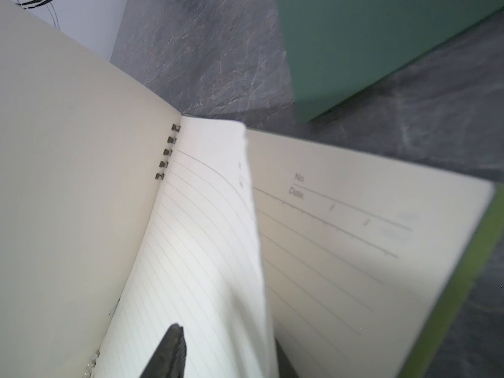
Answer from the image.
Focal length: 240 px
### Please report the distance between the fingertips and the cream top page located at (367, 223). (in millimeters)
Roughly 67mm.

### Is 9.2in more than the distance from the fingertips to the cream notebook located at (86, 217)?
Yes.

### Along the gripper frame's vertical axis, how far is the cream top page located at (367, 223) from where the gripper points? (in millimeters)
Up 45mm.

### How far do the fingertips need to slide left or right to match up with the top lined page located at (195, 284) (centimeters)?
Left 1.4cm.

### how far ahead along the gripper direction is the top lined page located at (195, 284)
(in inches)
Roughly 1.5in.

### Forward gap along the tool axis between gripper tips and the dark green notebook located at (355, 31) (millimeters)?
Roughly 53mm.

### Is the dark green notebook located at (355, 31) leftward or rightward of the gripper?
Right.

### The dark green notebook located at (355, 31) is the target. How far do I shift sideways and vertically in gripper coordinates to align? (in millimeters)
Right 54mm / up 101mm.

